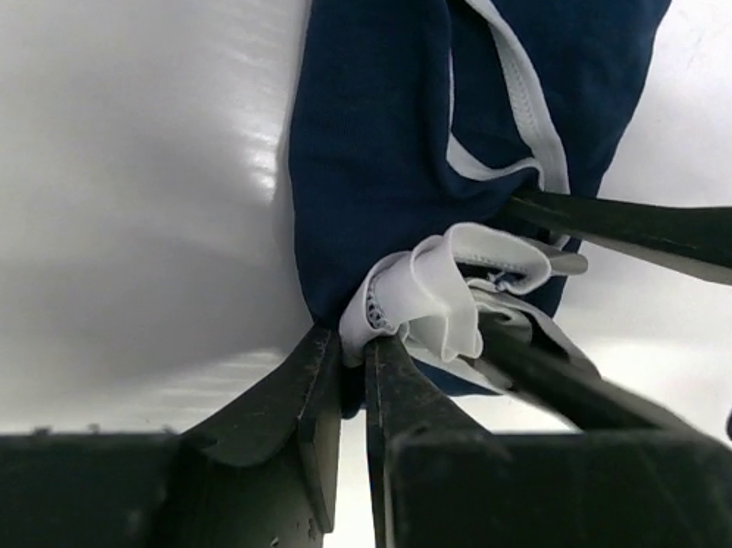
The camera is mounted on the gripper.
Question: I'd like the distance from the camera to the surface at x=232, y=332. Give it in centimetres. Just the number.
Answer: 14.1

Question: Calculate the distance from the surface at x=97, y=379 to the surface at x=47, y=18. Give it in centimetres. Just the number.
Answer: 7.6

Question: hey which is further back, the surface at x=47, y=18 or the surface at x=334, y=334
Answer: surface at x=334, y=334

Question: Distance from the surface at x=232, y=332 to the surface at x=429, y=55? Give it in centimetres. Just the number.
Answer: 7.9

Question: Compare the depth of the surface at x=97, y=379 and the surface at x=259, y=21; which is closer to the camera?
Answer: surface at x=259, y=21

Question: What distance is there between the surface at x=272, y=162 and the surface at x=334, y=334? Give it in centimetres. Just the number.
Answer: 4.0

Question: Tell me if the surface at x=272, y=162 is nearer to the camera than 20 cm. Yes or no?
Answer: yes

